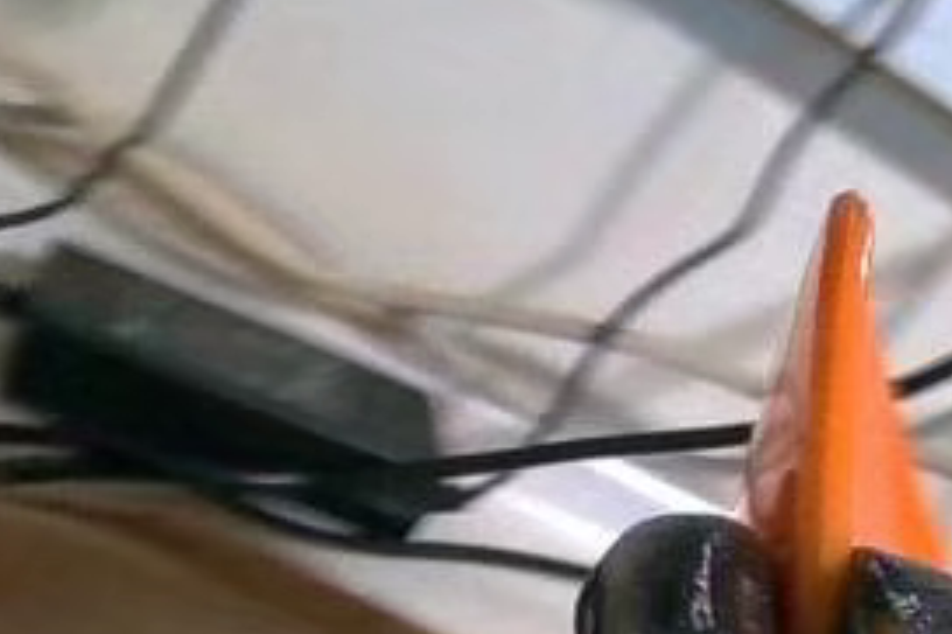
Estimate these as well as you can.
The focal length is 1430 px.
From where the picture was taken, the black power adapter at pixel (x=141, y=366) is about 41 cm away.
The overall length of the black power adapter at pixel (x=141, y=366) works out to 13 cm.
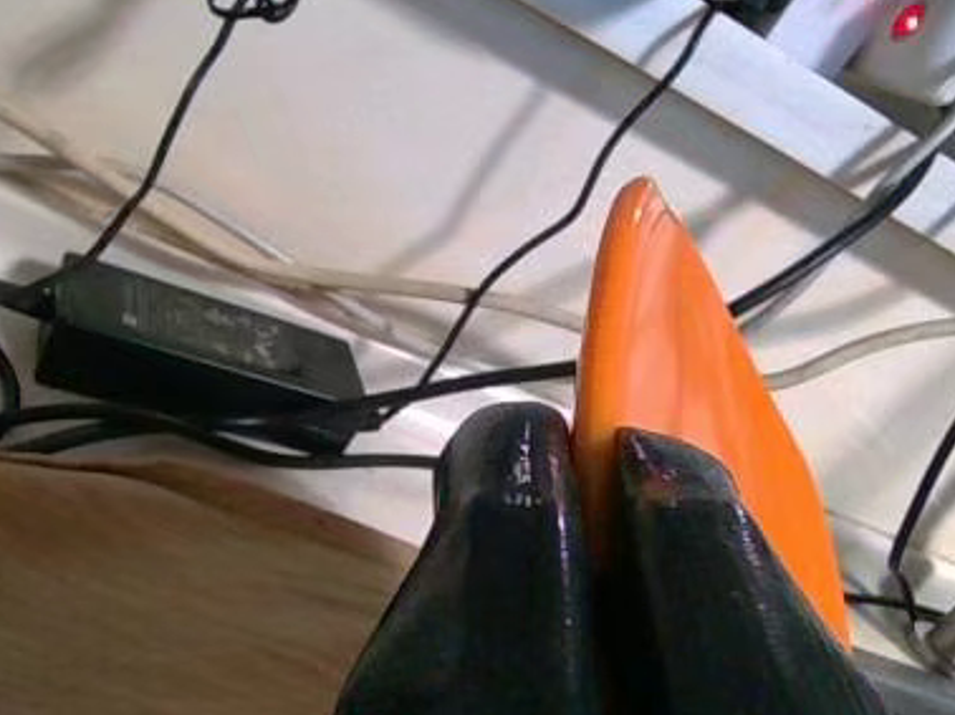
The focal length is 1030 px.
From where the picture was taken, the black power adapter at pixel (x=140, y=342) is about 40 cm away.
